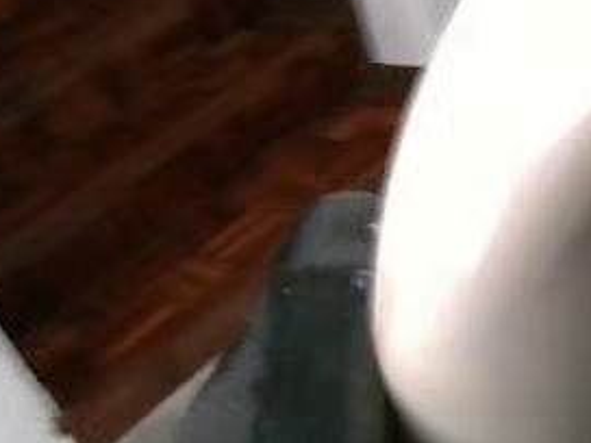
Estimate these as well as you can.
Give the depth of pixel (437,333) relative to the camera. Measure in m. Tell me briefly. -> Pixel (437,333) sits 0.056m from the camera.
Does pixel (466,305) sit beyond the 0.03m mark from the camera? -> Yep.
Tell me the distance from the viewpoint to pixel (455,418). Measure in m. Tell me briefly. -> From the viewpoint of this photo, pixel (455,418) is 0.059m away.
I'd like the distance from the camera to pixel (555,411). Measure in m. Tell me briefly. -> Pixel (555,411) is at a depth of 0.057m.
